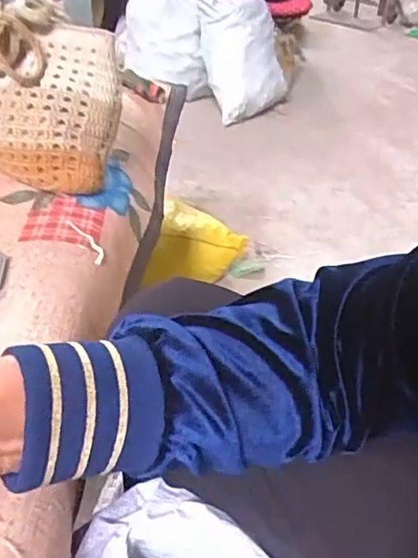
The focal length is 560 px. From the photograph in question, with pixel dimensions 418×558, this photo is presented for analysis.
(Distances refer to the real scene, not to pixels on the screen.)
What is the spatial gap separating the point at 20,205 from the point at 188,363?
0.369 meters

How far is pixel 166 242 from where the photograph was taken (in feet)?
3.983

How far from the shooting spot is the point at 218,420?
0.918 feet

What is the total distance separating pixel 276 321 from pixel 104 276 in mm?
245

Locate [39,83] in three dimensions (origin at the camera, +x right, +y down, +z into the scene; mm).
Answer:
(-163, -188, 564)

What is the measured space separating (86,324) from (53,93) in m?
0.246

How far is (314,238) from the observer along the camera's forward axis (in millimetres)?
1525

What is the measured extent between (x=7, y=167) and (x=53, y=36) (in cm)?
13.7

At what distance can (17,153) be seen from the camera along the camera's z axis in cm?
57.8

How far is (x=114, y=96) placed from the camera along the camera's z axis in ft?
1.908

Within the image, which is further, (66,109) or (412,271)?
(66,109)

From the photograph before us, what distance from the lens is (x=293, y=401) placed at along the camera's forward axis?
0.304 metres

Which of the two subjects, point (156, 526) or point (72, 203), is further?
point (72, 203)

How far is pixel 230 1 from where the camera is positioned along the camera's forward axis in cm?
213.4

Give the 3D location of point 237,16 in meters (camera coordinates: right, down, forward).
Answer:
(0.107, -0.961, 2.094)

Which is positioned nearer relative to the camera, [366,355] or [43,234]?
[366,355]

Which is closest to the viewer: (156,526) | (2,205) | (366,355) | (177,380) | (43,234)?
(177,380)

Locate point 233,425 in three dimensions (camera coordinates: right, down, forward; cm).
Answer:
(1.3, 7.6, 28.7)

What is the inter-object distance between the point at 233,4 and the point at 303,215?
97.9 centimetres

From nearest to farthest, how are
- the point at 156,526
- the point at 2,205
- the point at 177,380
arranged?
the point at 177,380, the point at 156,526, the point at 2,205

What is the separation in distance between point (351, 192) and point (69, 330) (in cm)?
150.1

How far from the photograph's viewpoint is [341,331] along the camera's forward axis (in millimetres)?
314

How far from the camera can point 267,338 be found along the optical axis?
0.308 metres
